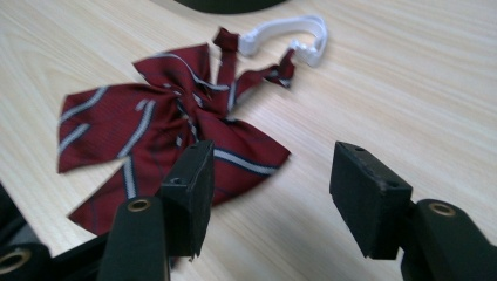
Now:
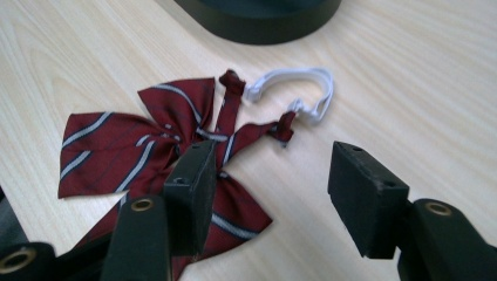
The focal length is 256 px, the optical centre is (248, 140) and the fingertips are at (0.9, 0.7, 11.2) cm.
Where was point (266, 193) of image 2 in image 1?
[278, 133]
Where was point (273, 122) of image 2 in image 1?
[272, 66]
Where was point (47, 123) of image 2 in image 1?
[42, 109]
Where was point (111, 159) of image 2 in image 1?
[111, 127]
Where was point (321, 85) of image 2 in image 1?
[314, 32]
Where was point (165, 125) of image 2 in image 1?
[164, 85]
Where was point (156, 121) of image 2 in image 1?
[154, 83]
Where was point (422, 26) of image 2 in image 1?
out of view
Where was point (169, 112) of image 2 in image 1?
[166, 75]
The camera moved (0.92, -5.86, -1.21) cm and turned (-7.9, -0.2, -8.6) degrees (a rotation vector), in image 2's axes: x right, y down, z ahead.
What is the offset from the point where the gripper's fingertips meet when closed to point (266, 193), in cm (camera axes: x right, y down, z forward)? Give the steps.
Same point in image 1: (278, 133)
Lens distortion: small
Corrected for the turn = (278, 133) rotated by (7.9, 0.2, 8.6) degrees = (283, 102)
Disparity in y = 102 - 193 = -91 px
Pixels from centre = 102 - 140 = -38 px
Depth = (focal length × move down - pixels from centre × move ahead) / disparity = (256 × (-5.86) - (-38) × (-1.21)) / (-91) = (-1500.16 - 45.98) / (-91) = -1546.14 / (-91) = 17.0 cm
Right of the camera = (x - centre x) × depth / focal length = (266 - 248) × 17.0 / 256 = 1.2 cm
Down from the camera = (y - centre y) × depth / focal length = (193 - 140) × 17.0 / 256 = 3.5 cm
From the fingertips = (right, down, depth) - fingertips = (1.2, 3.5, 17.0) - (0.9, 0.7, 11.2) = (0.3, 2.8, 5.8) cm
Between the fingers? no
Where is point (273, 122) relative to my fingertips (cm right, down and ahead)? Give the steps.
Same point in image 1: (272, 66)
Lens distortion: small
Corrected for the turn = (272, 66) rotated by (7.9, 0.2, 8.6) degrees = (288, 31)
Disparity in y = 31 - 122 = -91 px
Pixels from centre = 31 - 140 = -109 px
Depth = (focal length × move down - pixels from centre × move ahead) / disparity = (256 × (-5.86) - (-109) × (-1.21)) / (-91) = (-1500.16 - 131.89) / (-91) = -1632.05 / (-91) = 17.9 cm
Right of the camera = (x - centre x) × depth / focal length = (273 - 248) × 17.9 / 256 = 1.7 cm
Down from the camera = (y - centre y) × depth / focal length = (122 - 140) × 17.9 / 256 = -1.3 cm
From the fingertips = (right, down, depth) - fingertips = (1.7, -1.3, 17.9) - (0.9, 0.7, 11.2) = (0.8, -2.0, 6.7) cm
Between the fingers? no
